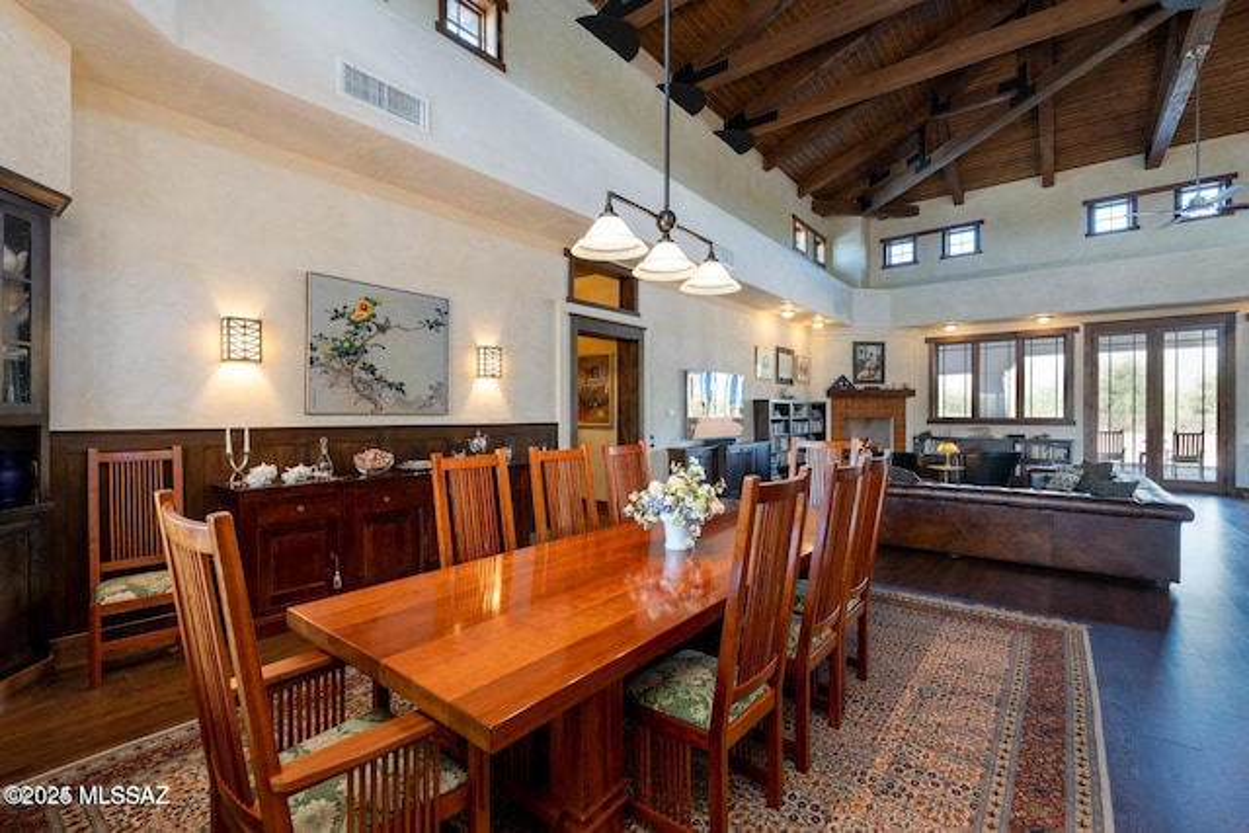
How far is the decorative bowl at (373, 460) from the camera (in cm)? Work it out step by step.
Edge pixels: (352, 461), (394, 461)
Actual size ≈ 28.2 cm
Size in the image = 394 - 352 = 42 px
Focal length ≈ 560 px
Depth = focal length × actual size / size in the image = 560 × 28.2 / 42 = 376.0 cm
